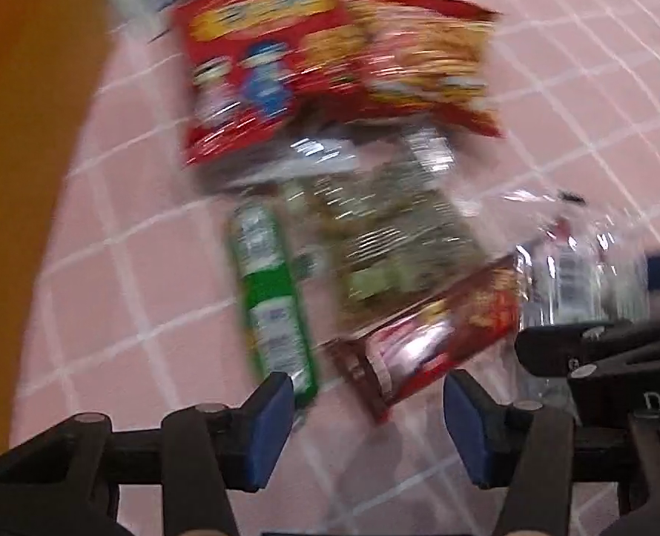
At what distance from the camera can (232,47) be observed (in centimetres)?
23.2

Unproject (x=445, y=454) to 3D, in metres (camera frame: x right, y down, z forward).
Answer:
(0.043, 0.070, 0.197)

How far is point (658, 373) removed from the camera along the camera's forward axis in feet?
0.340

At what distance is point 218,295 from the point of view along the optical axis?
21.9cm

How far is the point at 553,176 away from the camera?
0.255 metres

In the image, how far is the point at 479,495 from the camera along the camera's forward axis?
190mm

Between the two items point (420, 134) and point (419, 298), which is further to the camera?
point (420, 134)

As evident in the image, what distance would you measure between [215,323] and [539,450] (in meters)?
0.153

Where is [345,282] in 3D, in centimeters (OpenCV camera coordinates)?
(0.6, 0.5, 21.1)

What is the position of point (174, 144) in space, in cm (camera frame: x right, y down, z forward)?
(-7.4, -5.8, 25.0)

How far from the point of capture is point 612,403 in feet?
0.373

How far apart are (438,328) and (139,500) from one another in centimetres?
13.1

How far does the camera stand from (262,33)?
0.235 m

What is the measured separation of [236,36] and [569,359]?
0.196m

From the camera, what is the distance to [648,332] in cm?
12.9

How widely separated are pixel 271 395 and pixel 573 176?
20.3 cm

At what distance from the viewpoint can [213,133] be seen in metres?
0.216

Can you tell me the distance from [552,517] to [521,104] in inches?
10.01

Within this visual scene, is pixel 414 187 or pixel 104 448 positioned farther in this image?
pixel 414 187

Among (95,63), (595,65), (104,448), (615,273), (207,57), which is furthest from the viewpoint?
(595,65)

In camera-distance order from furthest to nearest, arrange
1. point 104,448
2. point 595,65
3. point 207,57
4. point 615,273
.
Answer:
point 595,65 > point 207,57 > point 615,273 > point 104,448

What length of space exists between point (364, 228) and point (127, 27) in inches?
7.60

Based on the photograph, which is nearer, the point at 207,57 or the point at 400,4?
the point at 207,57
